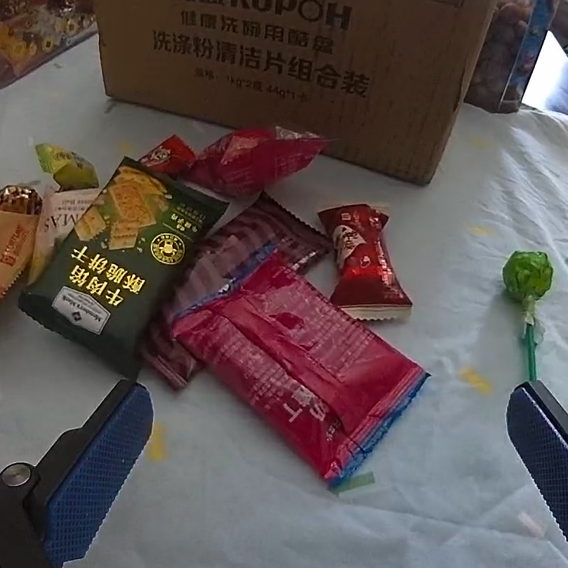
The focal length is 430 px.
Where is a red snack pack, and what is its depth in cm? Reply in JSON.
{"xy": [314, 371], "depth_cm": 14.2}
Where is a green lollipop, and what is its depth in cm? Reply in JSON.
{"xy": [528, 272], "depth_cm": 18.4}
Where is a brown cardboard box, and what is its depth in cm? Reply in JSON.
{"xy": [337, 15], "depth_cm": 18.5}
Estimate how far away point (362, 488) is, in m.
0.130
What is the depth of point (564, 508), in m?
0.070
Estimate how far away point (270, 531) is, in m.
0.115
